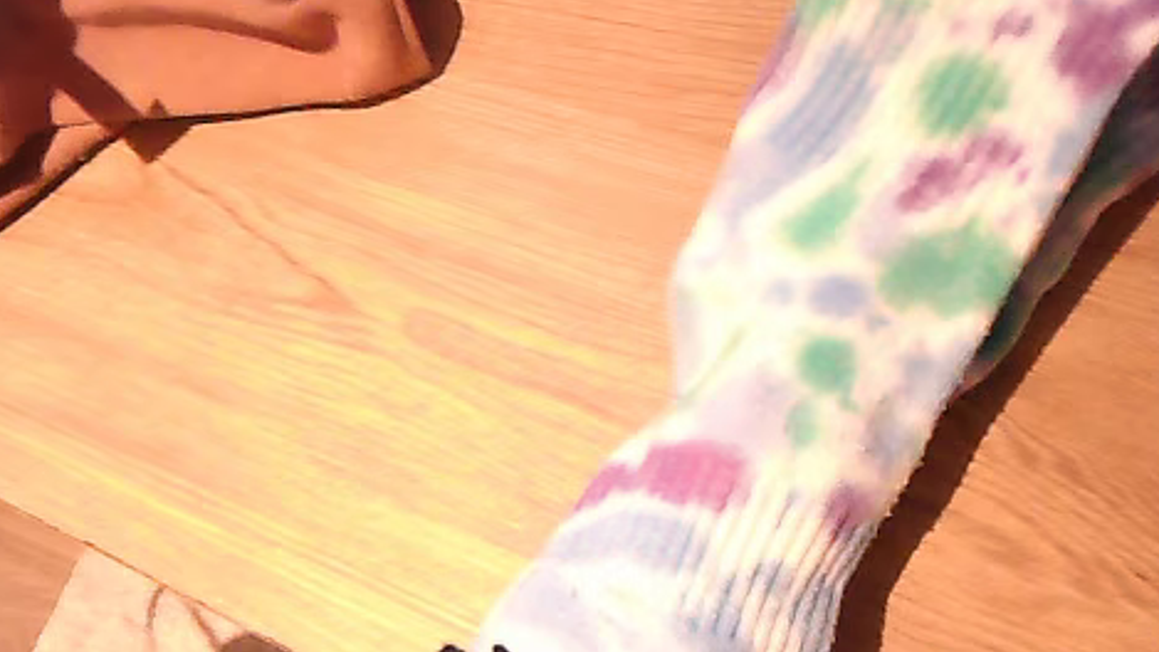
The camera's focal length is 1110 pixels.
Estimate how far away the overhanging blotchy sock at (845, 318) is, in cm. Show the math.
Physical span ≈ 6.9 cm
Edge pixels: (689, 238), (959, 378)
Span in the image = √((959 - 689)² + (378 - 238)²) = 304 px
Distance from the camera = focal length · physical span / span in the image = 1110 · 6.9 / 304 = 25.2 cm
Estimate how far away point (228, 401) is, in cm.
33.6
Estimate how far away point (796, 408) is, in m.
0.23
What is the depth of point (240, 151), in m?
0.36
